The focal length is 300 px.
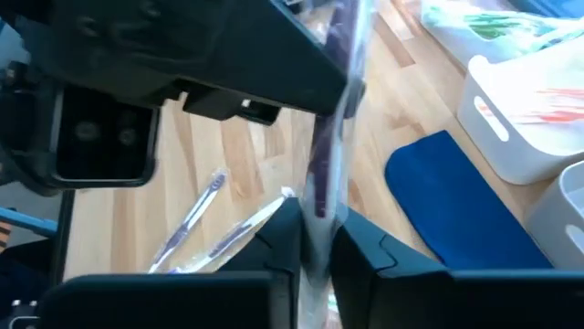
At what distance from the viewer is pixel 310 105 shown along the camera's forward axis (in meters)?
0.076

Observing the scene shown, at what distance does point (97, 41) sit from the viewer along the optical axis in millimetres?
82

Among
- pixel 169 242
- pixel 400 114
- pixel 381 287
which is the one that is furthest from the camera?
pixel 400 114

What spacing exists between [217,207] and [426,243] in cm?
24.7

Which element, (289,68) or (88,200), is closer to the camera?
(289,68)

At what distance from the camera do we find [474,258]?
0.958 ft

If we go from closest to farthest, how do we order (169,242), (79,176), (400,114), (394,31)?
(79,176) → (169,242) → (400,114) → (394,31)

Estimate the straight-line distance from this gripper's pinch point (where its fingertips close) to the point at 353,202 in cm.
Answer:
25.2

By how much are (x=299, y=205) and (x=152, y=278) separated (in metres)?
0.064

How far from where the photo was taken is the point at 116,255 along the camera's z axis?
371mm

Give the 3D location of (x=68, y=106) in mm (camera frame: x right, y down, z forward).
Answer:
(-90, -22, 119)

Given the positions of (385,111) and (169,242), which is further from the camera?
(385,111)

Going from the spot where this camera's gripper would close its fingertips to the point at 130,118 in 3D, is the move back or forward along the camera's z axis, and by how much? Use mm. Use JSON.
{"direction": "forward", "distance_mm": 30}

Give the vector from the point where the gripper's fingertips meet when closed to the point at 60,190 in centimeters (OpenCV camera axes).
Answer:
(-10.8, -0.6, 1.6)

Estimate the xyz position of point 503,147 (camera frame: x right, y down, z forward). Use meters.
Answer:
(0.219, -0.015, 0.303)

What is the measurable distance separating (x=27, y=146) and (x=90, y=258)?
1.079 ft

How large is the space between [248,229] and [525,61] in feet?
1.247

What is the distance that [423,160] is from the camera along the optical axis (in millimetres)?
359

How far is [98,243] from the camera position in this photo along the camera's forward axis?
385 mm

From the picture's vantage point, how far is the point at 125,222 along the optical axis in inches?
15.46

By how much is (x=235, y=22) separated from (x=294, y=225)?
5.5 centimetres

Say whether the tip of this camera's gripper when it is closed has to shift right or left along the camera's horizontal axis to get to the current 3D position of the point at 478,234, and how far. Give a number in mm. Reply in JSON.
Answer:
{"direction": "right", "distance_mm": 185}

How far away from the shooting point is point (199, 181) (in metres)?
0.404

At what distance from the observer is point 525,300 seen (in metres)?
0.035

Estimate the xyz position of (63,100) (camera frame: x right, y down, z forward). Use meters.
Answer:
(-0.091, -0.024, 0.118)

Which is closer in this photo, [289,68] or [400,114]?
[289,68]

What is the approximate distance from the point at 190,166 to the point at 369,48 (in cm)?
32.7
